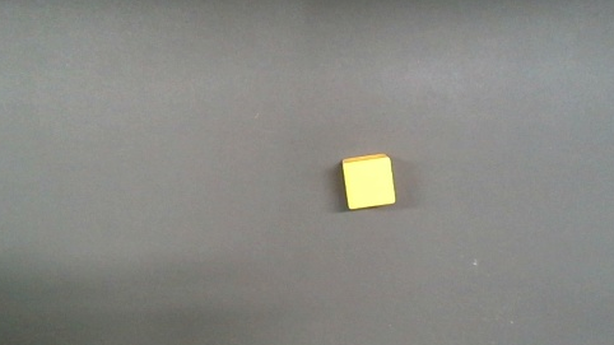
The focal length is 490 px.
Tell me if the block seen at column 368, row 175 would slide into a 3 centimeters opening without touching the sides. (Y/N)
N

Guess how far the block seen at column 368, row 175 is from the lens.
52.3 centimeters

